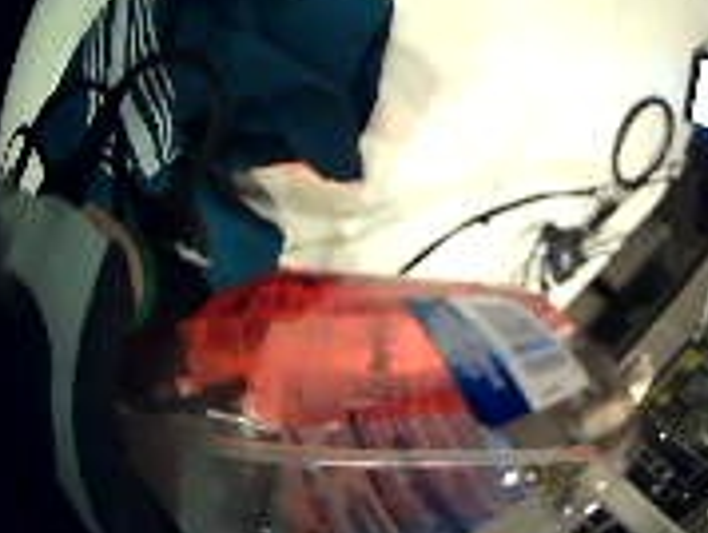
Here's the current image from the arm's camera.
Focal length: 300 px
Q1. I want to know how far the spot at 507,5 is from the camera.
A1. approximately 18.5cm

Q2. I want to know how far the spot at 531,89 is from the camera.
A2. approximately 23.6cm

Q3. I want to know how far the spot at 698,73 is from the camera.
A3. approximately 19.1cm

